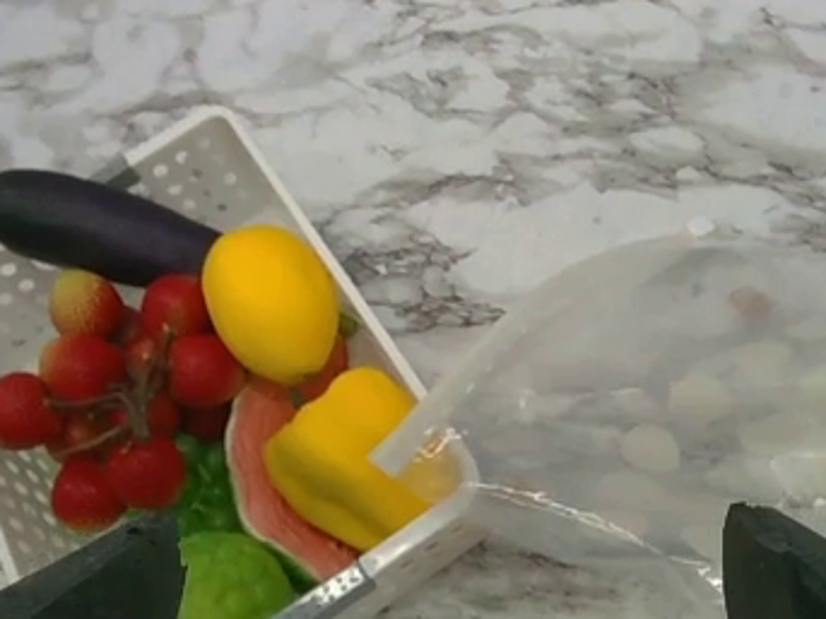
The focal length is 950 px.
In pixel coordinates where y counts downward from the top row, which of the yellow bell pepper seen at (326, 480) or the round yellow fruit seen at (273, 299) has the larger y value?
the yellow bell pepper
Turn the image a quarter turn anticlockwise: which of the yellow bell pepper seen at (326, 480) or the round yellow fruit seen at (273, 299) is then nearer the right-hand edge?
the yellow bell pepper
